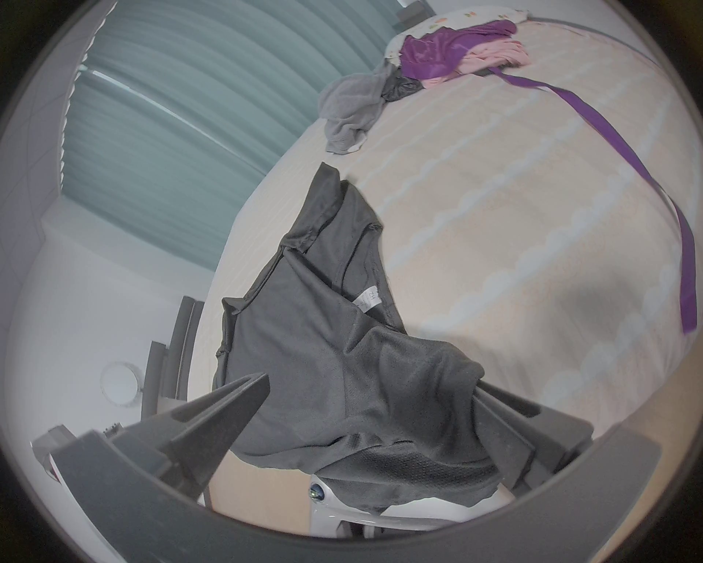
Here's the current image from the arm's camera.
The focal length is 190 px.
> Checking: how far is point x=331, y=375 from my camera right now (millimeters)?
173 mm
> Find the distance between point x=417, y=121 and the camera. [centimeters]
24.3 cm
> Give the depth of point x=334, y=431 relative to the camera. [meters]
0.131 m
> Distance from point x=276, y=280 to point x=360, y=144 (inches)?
12.2 in
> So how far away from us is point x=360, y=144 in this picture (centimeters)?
32.7 cm
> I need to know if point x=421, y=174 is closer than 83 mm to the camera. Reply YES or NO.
NO
